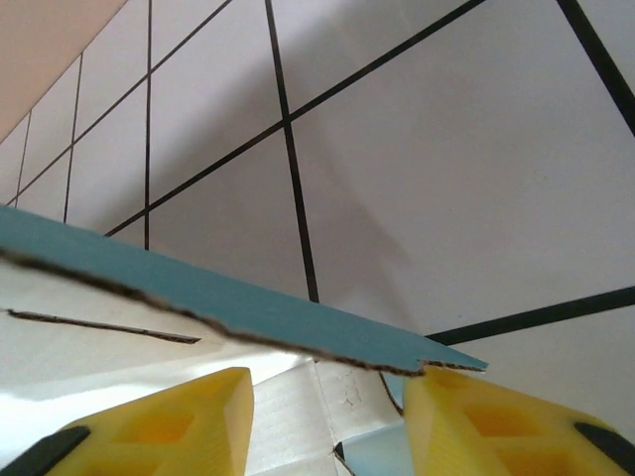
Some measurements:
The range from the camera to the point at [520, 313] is 0.10 m.
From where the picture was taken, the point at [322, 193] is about 0.14 m away.
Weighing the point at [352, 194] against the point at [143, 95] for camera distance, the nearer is the point at [352, 194].
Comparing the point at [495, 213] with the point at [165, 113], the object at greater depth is the point at [165, 113].
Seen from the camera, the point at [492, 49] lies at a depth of 0.12 m.
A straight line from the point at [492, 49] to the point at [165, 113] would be 0.18 m long.
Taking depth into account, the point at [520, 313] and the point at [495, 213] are 0.03 m apart.
